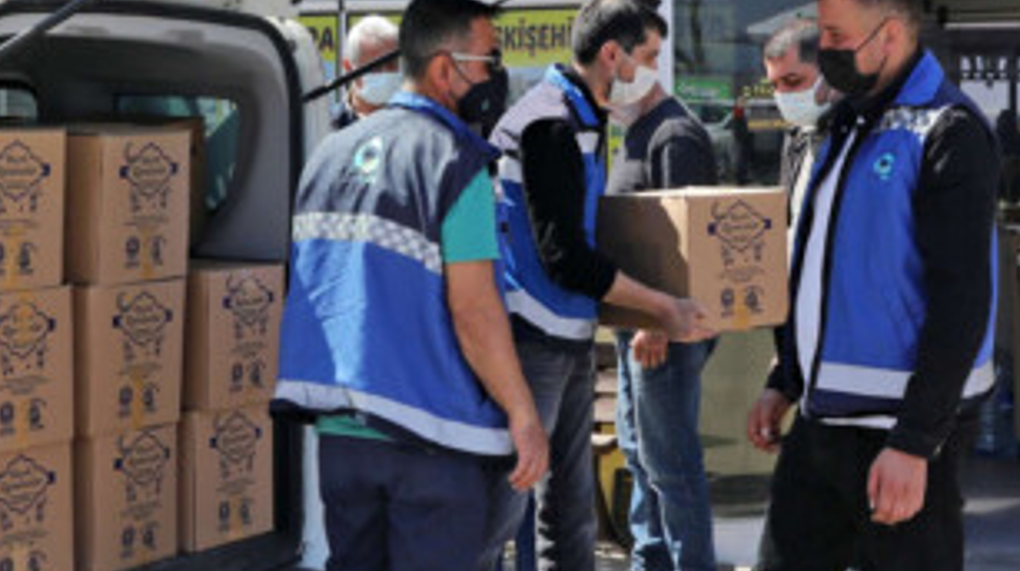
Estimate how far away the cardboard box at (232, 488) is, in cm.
538.7
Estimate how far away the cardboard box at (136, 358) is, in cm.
508.6
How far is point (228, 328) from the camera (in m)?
5.379
